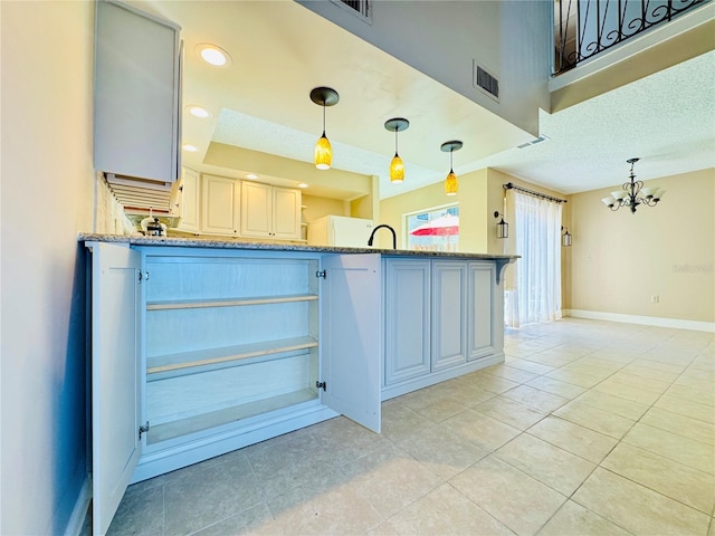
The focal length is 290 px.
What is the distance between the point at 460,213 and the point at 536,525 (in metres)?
4.37

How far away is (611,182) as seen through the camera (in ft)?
17.3

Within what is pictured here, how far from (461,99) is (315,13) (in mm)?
1274

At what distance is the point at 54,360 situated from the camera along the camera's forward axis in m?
0.91

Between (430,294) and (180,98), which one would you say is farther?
(430,294)

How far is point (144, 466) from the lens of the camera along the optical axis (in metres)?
1.28

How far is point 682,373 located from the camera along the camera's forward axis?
2623 mm

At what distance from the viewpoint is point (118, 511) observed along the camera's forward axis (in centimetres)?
110

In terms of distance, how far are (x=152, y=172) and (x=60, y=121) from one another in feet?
1.52

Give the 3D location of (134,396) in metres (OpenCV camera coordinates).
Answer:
(-0.94, 0.54, 1.21)

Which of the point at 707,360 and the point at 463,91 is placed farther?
the point at 707,360

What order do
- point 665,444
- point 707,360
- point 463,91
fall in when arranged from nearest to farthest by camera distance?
point 665,444 → point 463,91 → point 707,360

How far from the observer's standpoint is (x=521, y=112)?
2691 mm

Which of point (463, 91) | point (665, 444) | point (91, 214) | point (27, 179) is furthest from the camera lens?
point (463, 91)

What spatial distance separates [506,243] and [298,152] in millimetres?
3535

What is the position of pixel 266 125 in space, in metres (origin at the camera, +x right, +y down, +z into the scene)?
(-1.03, -1.62, 3.26)

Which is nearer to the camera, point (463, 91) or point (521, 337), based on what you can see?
point (463, 91)

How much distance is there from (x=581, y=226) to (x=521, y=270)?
85.7 inches

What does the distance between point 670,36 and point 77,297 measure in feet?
13.8

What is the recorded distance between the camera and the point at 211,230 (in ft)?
12.5

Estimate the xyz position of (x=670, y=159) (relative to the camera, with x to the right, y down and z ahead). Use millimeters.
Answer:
(4527, -1573, 4148)

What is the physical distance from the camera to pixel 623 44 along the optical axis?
2539 millimetres

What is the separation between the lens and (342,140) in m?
2.89
